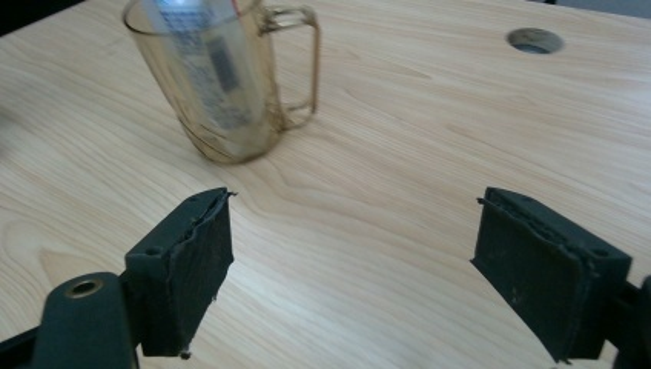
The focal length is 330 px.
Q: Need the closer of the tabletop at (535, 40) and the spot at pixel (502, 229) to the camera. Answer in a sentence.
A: The spot at pixel (502, 229) is nearer the lens.
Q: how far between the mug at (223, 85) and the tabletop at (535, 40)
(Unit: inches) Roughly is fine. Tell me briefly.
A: About 12 in, straight-line.
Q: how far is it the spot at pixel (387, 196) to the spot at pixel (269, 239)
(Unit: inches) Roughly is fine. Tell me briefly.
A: 3 in
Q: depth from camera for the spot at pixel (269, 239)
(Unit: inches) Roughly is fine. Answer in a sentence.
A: It's 8 in away.
